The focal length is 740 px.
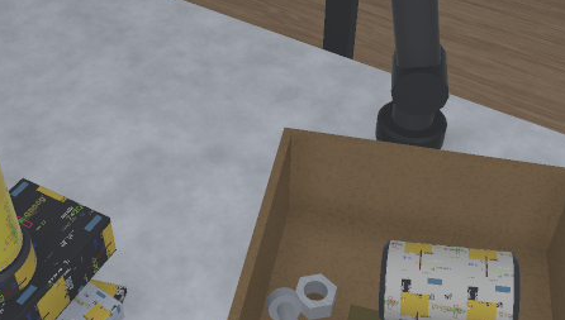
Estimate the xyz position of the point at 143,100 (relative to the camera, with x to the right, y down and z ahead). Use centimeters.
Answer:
(-19.3, -8.2, 100.7)

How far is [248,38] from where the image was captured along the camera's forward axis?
1.119 metres

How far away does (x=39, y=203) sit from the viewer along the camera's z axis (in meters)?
0.744

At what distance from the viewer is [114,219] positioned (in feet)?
2.787

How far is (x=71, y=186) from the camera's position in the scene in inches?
34.87

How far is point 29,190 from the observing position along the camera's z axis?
0.756 metres

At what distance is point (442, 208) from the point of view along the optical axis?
0.814 m

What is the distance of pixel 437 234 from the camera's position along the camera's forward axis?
843 mm

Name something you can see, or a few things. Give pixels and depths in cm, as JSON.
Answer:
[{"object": "can", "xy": [450, 290], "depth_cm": 62.3}]

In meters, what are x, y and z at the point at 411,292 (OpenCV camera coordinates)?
(0.105, 0.109, 0.629)

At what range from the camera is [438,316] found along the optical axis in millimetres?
629
